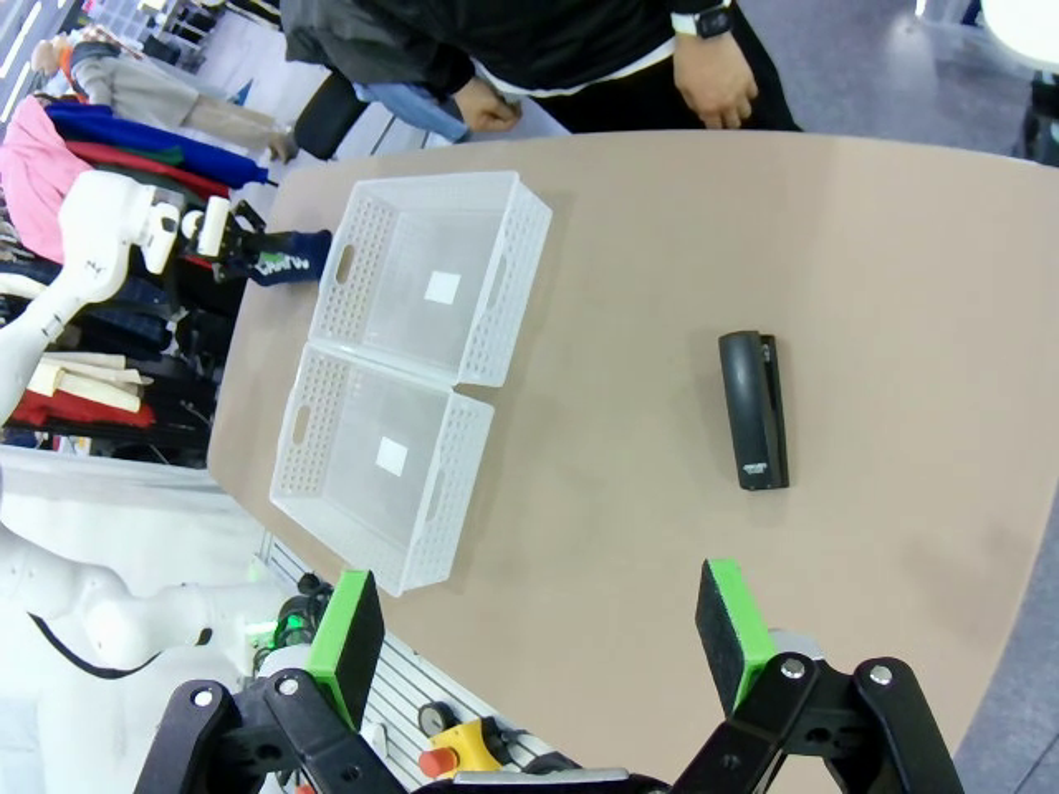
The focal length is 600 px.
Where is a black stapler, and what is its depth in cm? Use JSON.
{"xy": [748, 351], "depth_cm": 40.7}
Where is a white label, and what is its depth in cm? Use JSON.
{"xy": [442, 285], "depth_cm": 69.0}
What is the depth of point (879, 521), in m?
0.377
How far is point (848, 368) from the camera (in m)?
0.408
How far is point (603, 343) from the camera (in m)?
0.545
